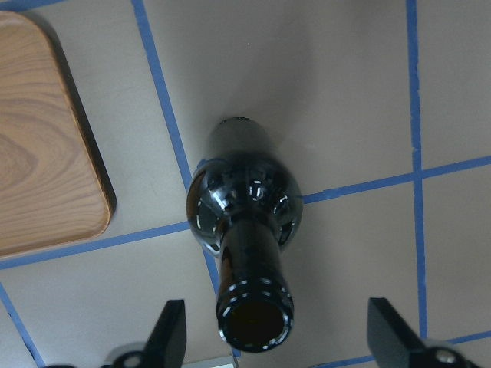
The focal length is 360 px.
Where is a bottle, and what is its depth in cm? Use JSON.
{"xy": [244, 205], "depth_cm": 19.4}
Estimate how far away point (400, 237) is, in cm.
40.9
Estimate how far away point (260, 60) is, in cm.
33.4
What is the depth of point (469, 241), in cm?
41.6
